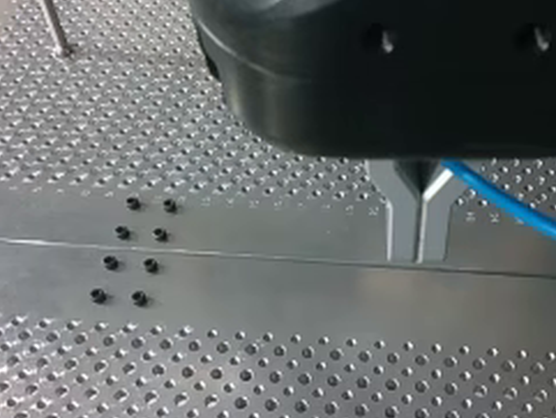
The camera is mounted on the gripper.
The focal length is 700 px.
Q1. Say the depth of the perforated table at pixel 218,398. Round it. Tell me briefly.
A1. Around 48 centimetres.

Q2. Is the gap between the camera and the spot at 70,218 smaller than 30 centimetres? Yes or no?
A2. No

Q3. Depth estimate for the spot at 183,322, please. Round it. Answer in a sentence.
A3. It's about 52 centimetres away.

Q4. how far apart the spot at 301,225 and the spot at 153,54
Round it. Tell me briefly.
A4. ~27 centimetres

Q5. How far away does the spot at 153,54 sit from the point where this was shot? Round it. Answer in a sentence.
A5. I'd estimate 73 centimetres.

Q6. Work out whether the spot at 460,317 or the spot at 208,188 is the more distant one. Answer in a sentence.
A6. The more distant is the spot at 208,188.

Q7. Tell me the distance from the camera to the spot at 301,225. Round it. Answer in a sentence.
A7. Its depth is about 57 centimetres.

